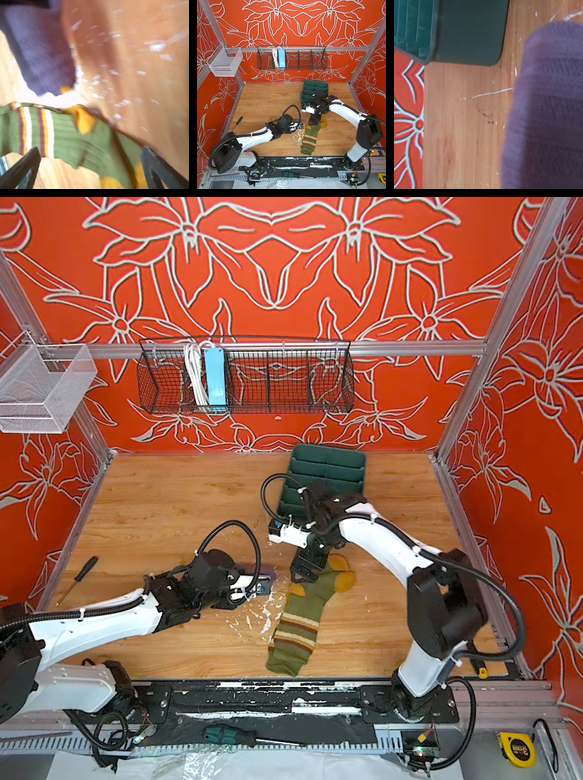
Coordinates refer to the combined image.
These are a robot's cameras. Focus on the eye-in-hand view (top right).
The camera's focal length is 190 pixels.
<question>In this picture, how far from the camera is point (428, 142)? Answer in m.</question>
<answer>approx. 0.526 m</answer>
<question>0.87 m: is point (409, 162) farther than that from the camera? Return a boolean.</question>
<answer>false</answer>
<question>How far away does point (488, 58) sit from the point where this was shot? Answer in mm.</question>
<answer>approx. 267 mm</answer>
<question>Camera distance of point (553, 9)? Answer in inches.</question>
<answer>approx. 7.6 in</answer>
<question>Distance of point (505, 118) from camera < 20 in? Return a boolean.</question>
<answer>true</answer>
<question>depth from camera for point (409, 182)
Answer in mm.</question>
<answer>approx. 577 mm</answer>
